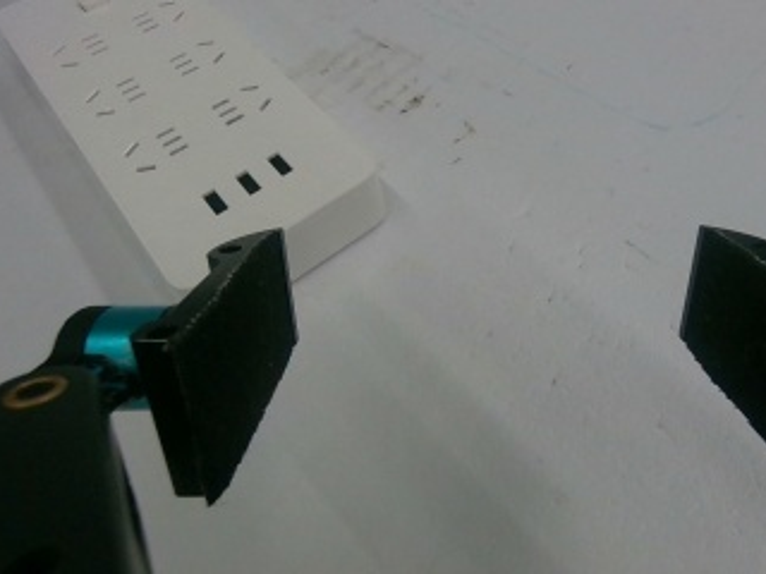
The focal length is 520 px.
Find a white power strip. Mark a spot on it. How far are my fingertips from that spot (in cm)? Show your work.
Where the fingertips would meet: pixel (488, 316), depth ≈ 11.2 cm
White power strip: pixel (223, 161), depth ≈ 20.1 cm
Ahead = object depth − fingertip depth = 20.1 − 11.2 = 8.9 cm
Right of the fingertips ≈ -9.5 cm
Down from the fingertips ≈ -5.5 cm
Distance = √(ahead² + right² + down²) = √(8.9² + (-9.5)² + (-5.5)²) = 14.1 cm
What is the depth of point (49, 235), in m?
0.223
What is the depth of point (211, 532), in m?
0.162
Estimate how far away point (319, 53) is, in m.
0.281
